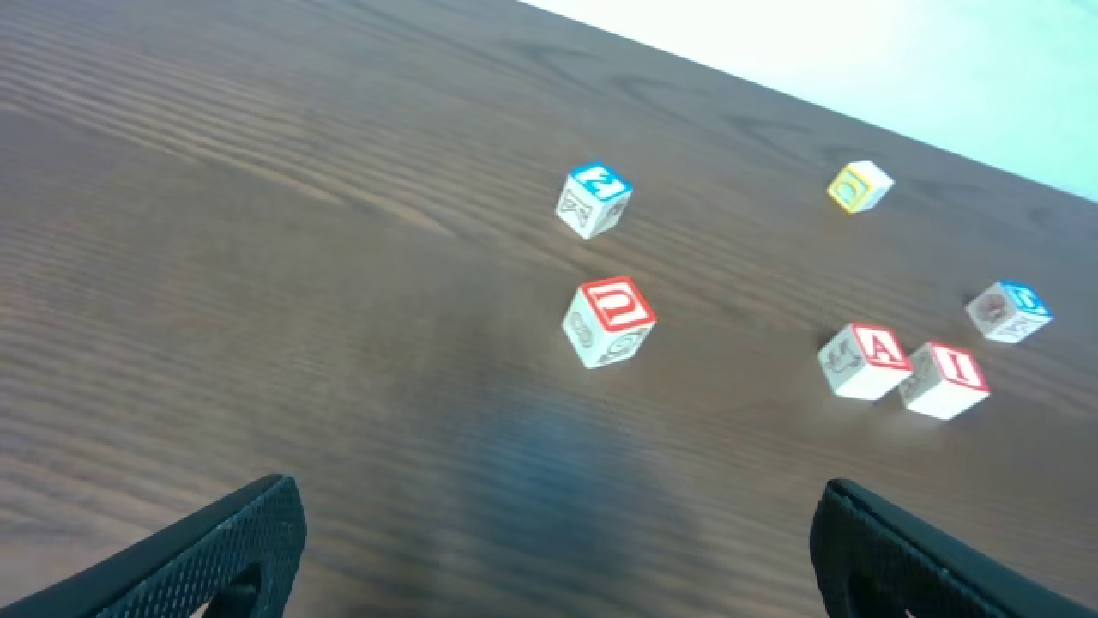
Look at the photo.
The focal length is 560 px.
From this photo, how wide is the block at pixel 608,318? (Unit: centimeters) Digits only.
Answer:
4.2
